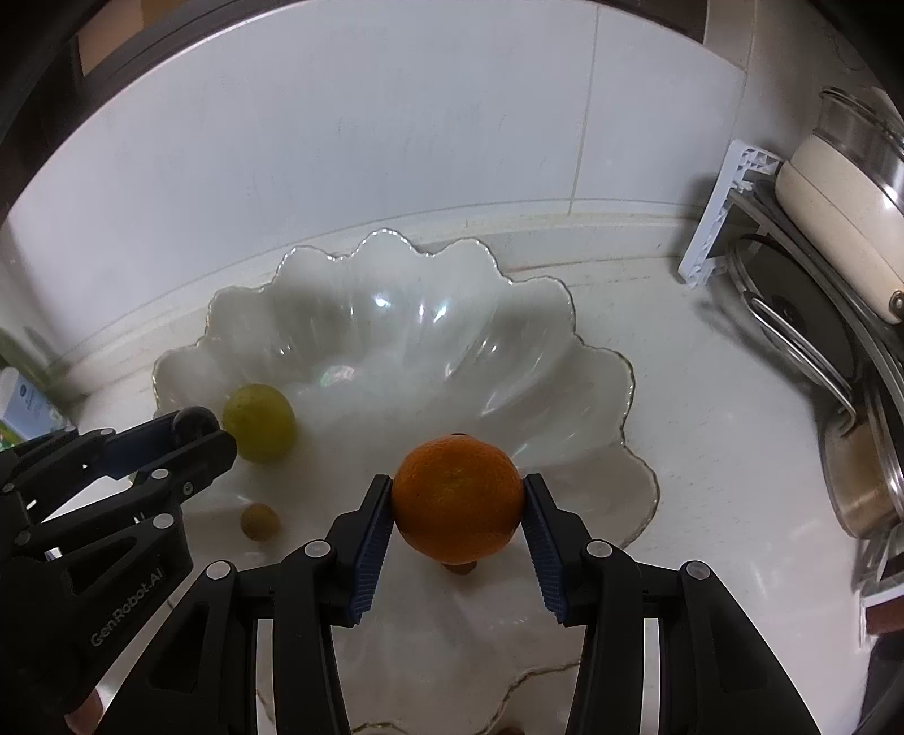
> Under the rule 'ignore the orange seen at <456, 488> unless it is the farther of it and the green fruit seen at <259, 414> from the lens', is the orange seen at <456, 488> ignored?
Yes
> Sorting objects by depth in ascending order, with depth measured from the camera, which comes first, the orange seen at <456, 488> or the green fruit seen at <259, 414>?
The orange
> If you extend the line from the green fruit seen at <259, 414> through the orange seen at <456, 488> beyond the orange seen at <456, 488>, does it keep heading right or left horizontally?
Right
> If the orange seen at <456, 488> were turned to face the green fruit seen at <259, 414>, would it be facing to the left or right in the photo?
Left
